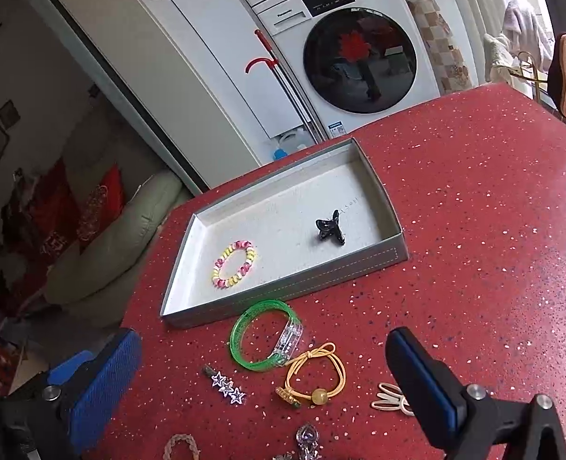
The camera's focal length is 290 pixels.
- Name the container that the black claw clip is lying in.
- A shallow grey and white tray.
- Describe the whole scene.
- A robot gripper is held over a red tabletop where several hair accessories and bracelets are scattered. A shallow tray on the table holds a beaded bracelet and a small black claw clip. Behind the table are a white front-loading washing machine and, to the left, a dim area with a couch-like seat and red cushions.
- Identify the one closer to the camera: the point seen at (390, 400) or the speckled red table seen at (506, 256). Tell me briefly.
- The point seen at (390, 400) is the nearer one.
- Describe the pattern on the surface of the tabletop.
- The tabletop is covered in small light and dark speckles.
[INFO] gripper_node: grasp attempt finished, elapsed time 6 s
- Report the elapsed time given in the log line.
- The elapsed time is 6 s.
- 0.3 metres — is the star hair clip seen at (225, 384) closer than that to the camera? True or false?
- true
- I need to know: is the grey tray seen at (400, 251) over 0.1 metres from the camera? True or false?
- true
